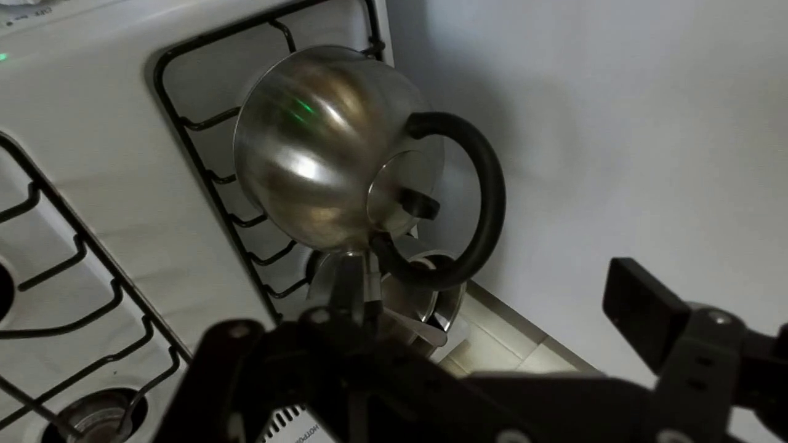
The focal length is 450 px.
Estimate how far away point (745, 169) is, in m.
0.388
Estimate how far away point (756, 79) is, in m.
0.351
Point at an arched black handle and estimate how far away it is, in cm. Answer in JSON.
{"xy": [428, 123], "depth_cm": 36.9}
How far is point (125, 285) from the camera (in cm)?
43.1
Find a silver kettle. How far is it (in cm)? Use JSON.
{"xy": [337, 154], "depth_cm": 36.3}
